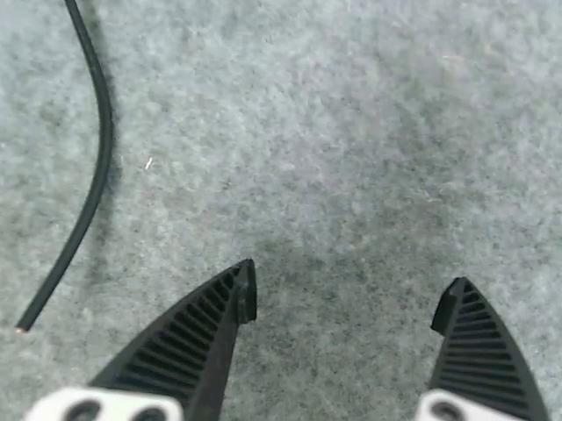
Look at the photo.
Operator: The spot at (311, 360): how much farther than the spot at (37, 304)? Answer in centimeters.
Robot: 3.0 centimeters
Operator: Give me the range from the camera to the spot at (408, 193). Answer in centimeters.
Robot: 14.6 centimeters
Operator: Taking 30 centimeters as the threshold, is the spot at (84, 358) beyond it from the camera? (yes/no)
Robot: No
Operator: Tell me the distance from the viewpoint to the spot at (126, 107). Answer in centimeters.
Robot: 12.9 centimeters
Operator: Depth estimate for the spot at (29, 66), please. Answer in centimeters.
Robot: 12.4 centimeters
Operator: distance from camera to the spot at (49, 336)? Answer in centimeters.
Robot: 12.2 centimeters
